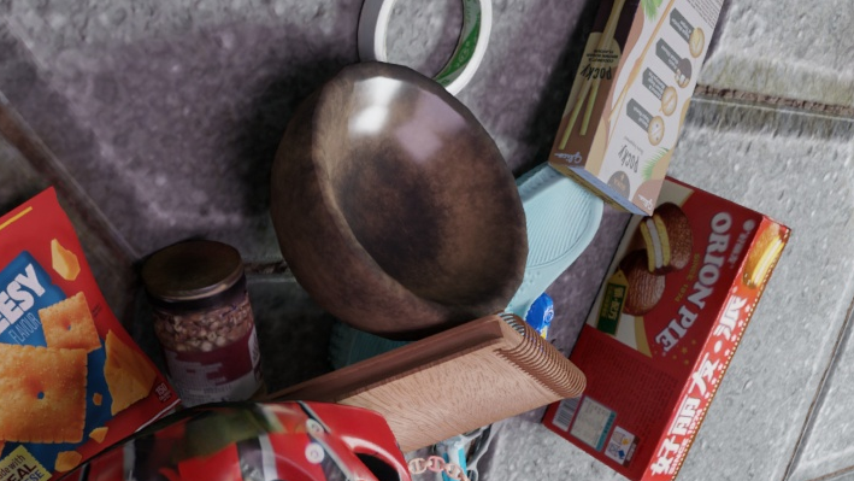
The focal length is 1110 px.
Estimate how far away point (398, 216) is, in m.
0.60
